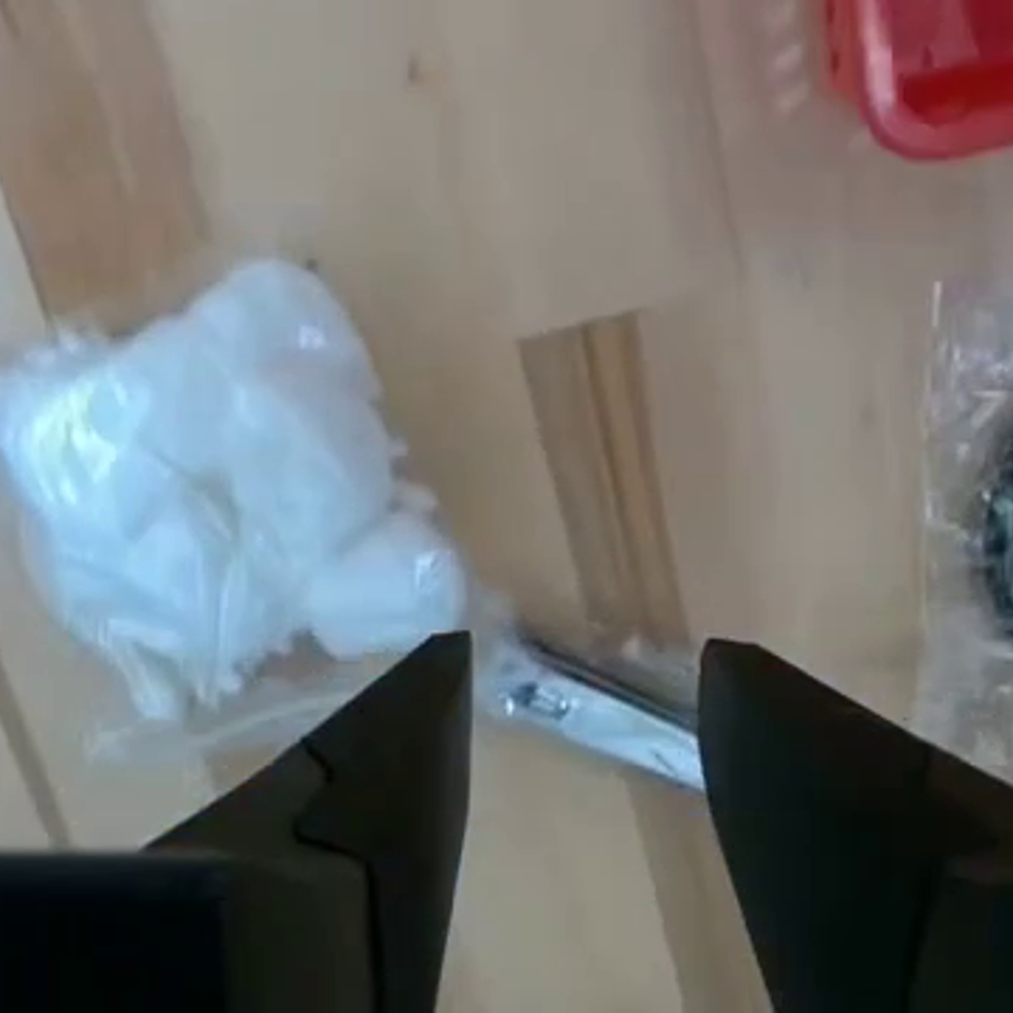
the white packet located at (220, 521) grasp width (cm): 7
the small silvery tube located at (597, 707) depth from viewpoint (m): 0.18
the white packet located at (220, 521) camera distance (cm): 15
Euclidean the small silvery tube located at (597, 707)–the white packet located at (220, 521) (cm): 8
